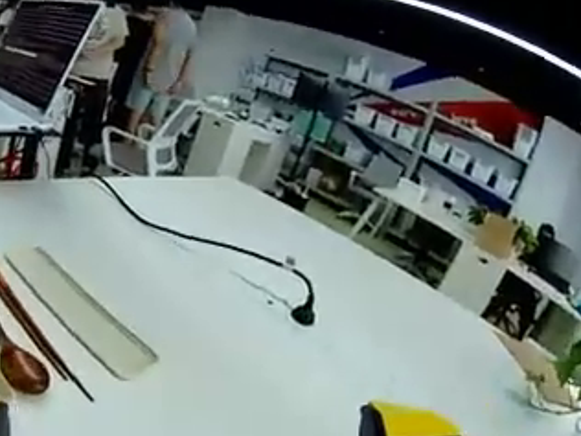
Operator: I'm trying to tell which is farther from the camera, pixel [199, 157] or pixel [436, 317].
Robot: Pixel [199, 157], by depth.
Operator: Estimate the distance from the camera to pixel [30, 11]. Report lengths in centimetres.
Robot: 60.1 cm from the camera.
Operator: When you look at this picture and think about how far things are from the camera, which would you say is nearer, pixel [508, 221] or pixel [258, 383]?
Robot: Pixel [258, 383] is nearer the lens.
Operator: Hey, which is nearer the camera, pixel [67, 311] or pixel [74, 138]?
Robot: Going with pixel [67, 311].
Operator: what's the real distance pixel [436, 317] to pixel [67, 311]
Report lengths in centimetres.
Robot: ~73.5 cm
